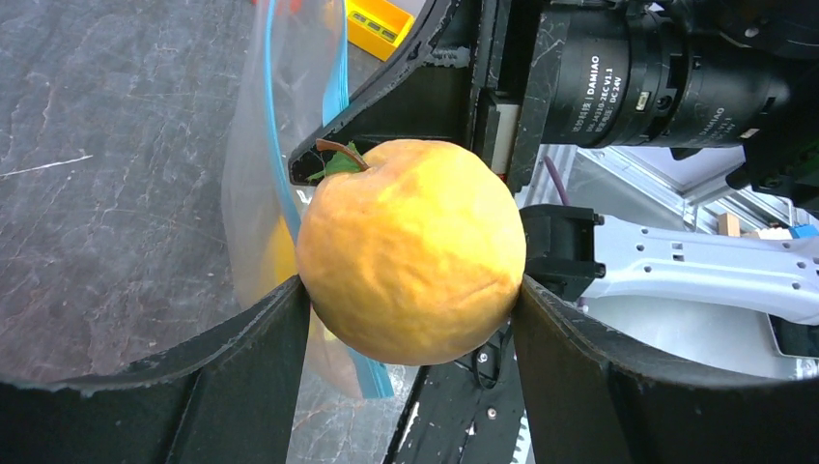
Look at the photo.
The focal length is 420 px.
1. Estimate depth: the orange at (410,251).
About 106 mm
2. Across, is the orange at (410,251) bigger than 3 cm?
Yep
